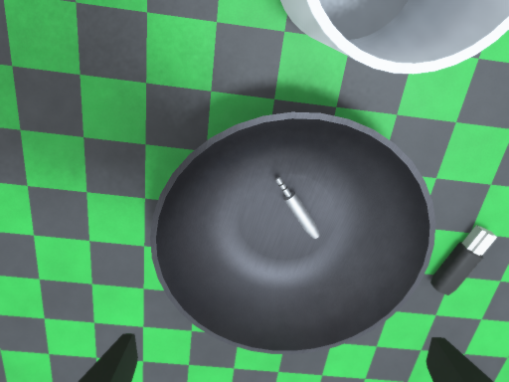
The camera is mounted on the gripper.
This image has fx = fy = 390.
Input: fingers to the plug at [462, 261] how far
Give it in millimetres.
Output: 168 millimeters.
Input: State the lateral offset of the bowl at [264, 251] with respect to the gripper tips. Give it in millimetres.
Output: Left by 3 millimeters.
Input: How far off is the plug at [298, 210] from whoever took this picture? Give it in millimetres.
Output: 230 millimeters.
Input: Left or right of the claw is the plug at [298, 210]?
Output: Right.
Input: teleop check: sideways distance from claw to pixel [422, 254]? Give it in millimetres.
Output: Right by 82 millimeters.
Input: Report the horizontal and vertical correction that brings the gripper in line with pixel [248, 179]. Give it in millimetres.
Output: Left by 14 millimeters / up by 14 millimeters.
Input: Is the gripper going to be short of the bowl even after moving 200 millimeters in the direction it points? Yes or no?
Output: No.
